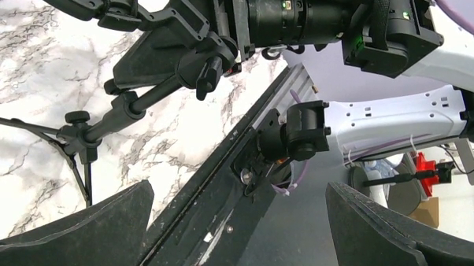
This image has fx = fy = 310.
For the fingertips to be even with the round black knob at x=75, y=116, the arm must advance 134 mm.
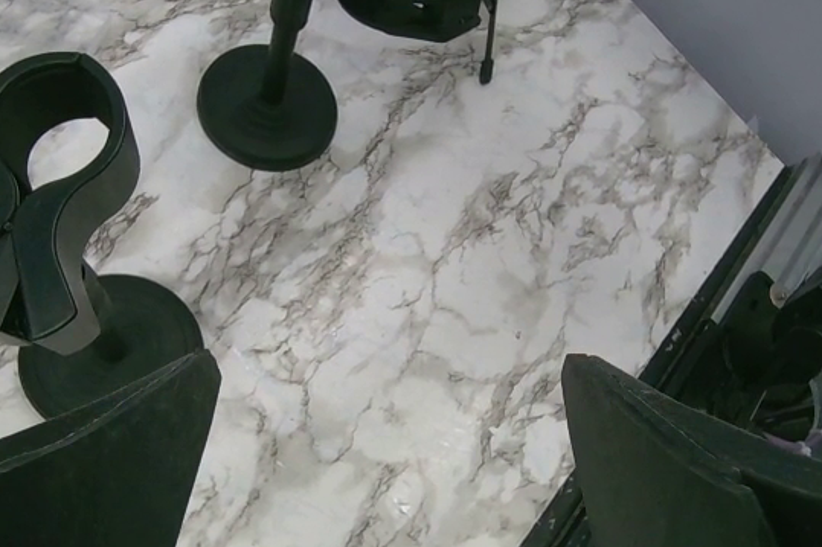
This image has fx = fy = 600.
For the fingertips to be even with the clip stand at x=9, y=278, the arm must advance 39 mm.
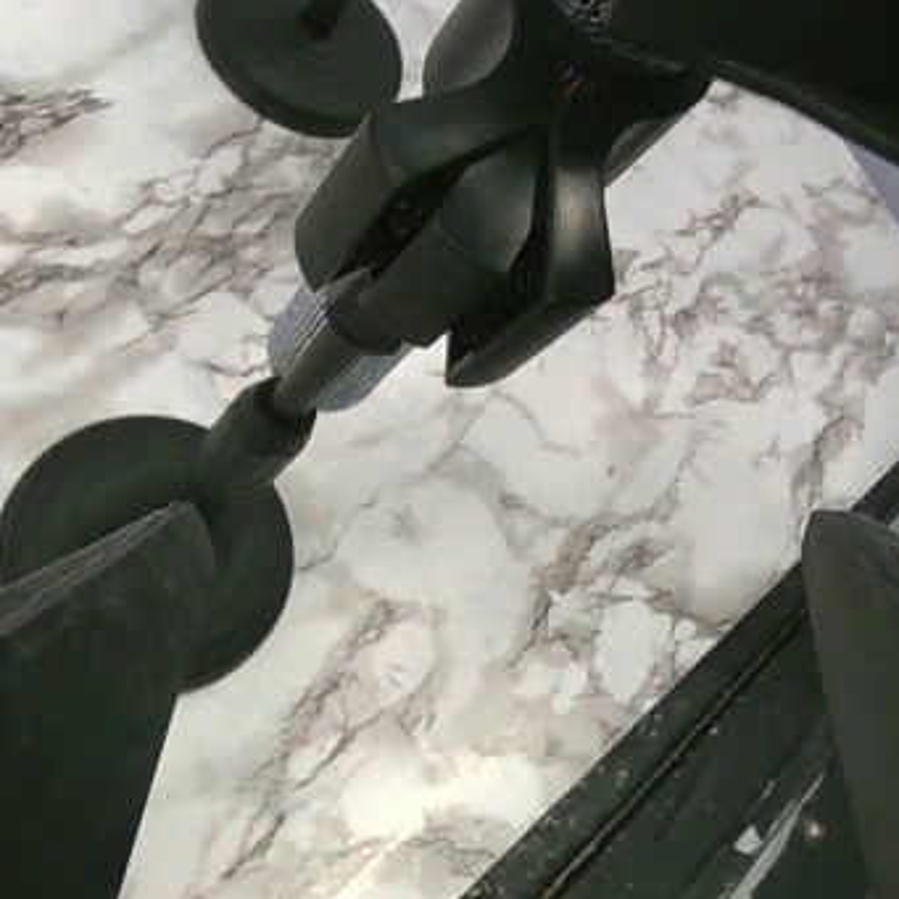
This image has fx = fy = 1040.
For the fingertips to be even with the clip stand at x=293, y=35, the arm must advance 401 mm.
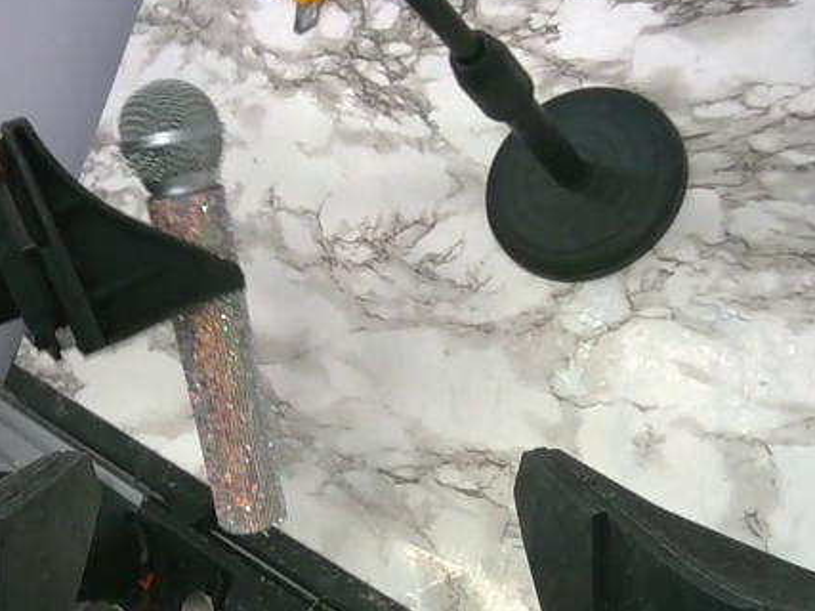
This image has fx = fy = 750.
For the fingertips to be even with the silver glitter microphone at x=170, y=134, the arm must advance 221 mm.
